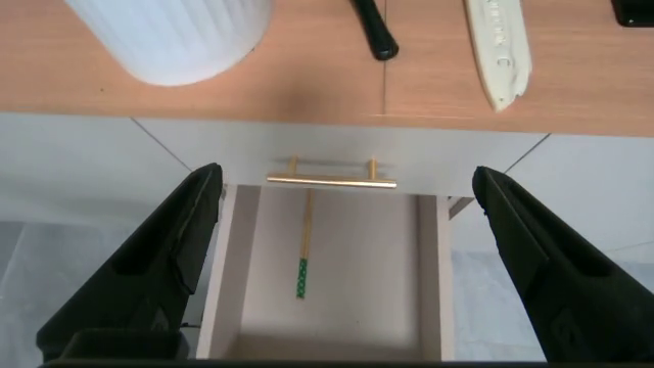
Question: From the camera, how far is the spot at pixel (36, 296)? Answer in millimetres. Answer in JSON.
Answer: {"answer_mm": 1030}

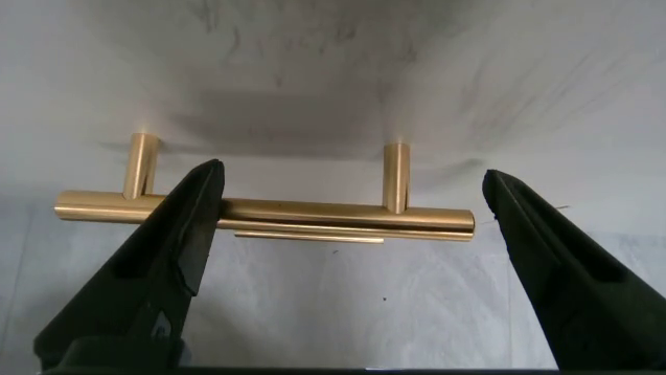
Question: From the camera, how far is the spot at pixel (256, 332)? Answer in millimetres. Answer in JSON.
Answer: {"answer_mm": 507}

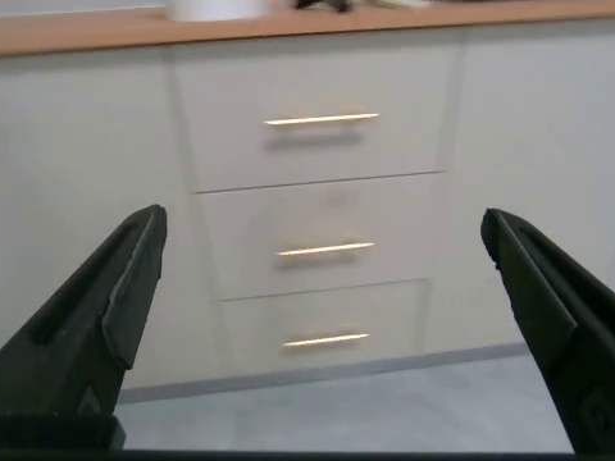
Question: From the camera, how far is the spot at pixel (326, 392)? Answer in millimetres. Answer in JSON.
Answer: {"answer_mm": 942}

